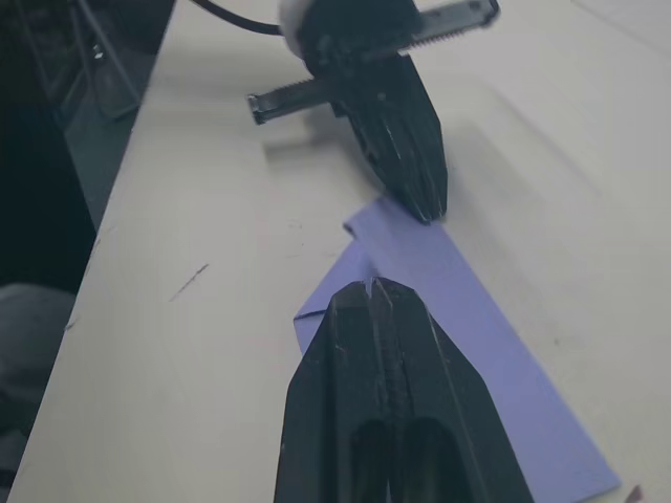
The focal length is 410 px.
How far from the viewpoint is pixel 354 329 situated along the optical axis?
0.072m

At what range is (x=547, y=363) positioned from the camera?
134mm

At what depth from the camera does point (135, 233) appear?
164 mm

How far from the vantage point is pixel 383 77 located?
0.571 feet

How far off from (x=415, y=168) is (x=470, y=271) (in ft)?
0.156

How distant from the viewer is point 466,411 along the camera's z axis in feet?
0.199

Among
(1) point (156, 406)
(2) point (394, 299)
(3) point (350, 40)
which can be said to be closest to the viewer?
(2) point (394, 299)

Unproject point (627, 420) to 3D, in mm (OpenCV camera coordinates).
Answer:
(88, 52, 122)

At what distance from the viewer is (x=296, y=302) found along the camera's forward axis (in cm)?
14.5

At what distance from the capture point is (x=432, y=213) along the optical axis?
16.9 cm

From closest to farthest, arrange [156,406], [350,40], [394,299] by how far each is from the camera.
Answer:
1. [394,299]
2. [156,406]
3. [350,40]

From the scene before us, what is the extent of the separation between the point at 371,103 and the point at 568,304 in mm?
111

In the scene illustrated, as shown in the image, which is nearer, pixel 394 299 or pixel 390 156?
pixel 394 299

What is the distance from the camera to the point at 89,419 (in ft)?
0.379

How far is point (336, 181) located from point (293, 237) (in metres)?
0.038

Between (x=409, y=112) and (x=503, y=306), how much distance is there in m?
0.087

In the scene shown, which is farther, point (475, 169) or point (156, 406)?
point (475, 169)

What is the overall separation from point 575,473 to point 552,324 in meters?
0.049

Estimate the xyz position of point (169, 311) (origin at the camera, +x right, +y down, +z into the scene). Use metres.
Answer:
(-0.057, 0.022, 0.140)

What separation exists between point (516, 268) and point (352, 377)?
11.8 cm

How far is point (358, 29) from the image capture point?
165 mm

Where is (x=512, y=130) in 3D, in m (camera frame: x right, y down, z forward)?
(0.098, -0.065, 0.227)
